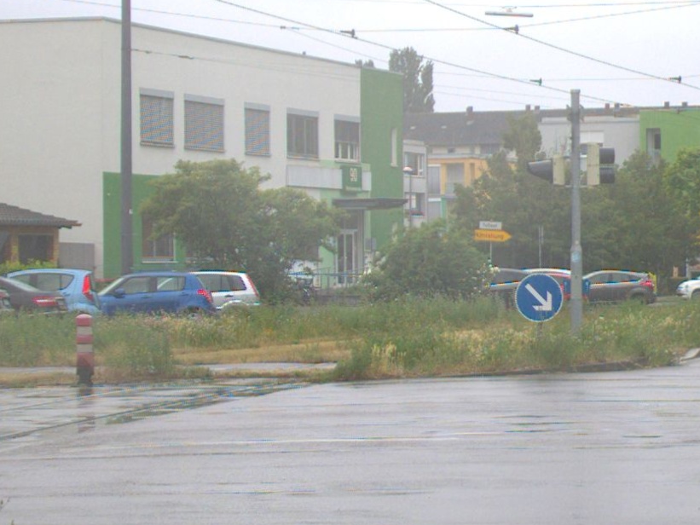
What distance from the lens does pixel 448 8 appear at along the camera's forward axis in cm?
3599

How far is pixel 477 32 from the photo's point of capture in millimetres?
36087

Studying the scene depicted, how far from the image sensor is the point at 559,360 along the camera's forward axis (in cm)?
3522

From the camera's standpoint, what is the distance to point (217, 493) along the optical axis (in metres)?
18.2

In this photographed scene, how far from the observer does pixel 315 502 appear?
17599mm

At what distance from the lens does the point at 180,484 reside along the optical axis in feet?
61.8

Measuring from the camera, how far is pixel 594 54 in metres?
36.0

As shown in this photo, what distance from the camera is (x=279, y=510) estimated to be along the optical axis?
1684cm
